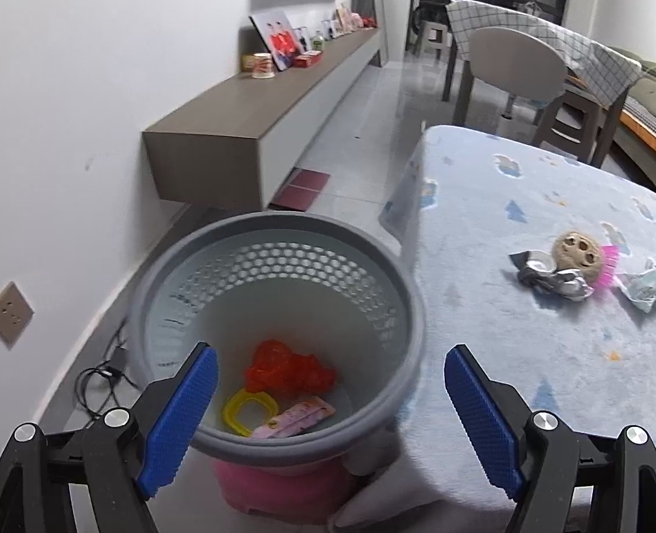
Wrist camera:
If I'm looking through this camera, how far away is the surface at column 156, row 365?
282 millimeters or so.
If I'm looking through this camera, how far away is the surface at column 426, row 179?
497 millimeters or so.
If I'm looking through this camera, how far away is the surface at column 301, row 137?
1020 millimeters or so.
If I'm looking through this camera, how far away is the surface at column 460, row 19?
1059 millimeters or so.
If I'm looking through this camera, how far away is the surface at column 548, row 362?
280 millimeters or so.
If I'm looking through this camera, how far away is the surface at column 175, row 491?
523 millimeters or so.
